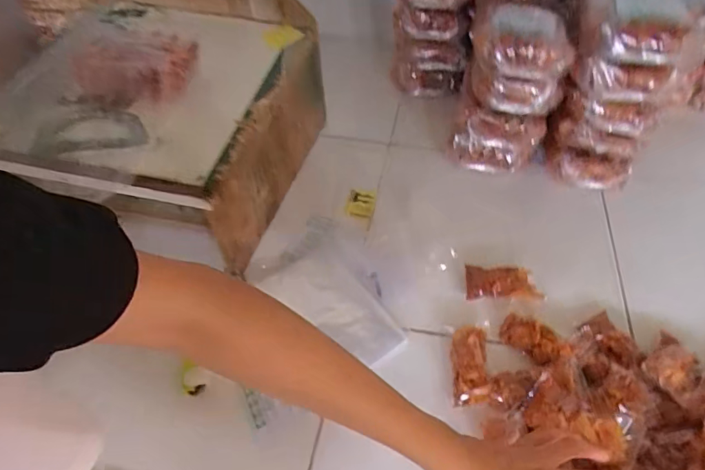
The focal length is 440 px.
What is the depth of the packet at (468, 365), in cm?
56.3
